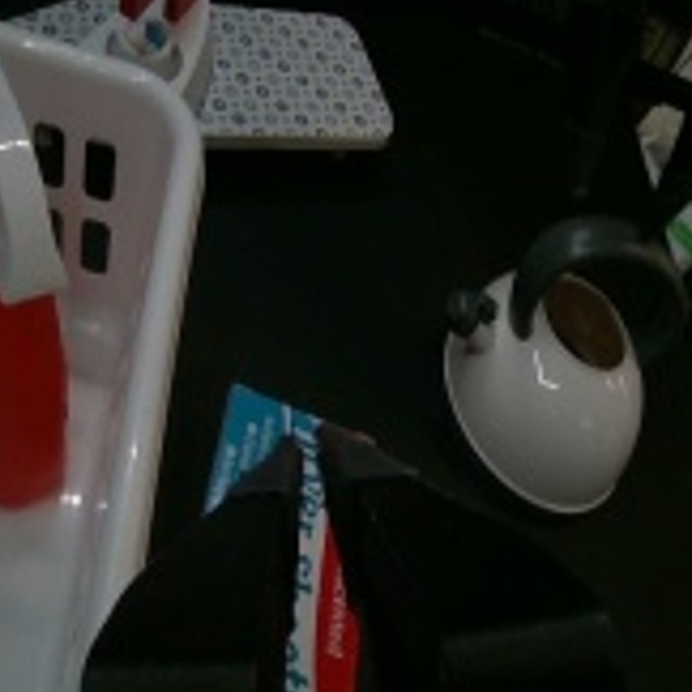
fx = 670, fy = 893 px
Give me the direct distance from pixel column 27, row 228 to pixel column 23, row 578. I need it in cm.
10.7 cm.

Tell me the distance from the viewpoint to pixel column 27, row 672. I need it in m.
0.216 m.

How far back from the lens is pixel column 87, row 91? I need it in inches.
9.2 in.

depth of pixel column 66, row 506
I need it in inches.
9.7 in.

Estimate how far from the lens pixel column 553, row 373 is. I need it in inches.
12.6 in.

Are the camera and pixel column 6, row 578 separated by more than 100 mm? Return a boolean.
True

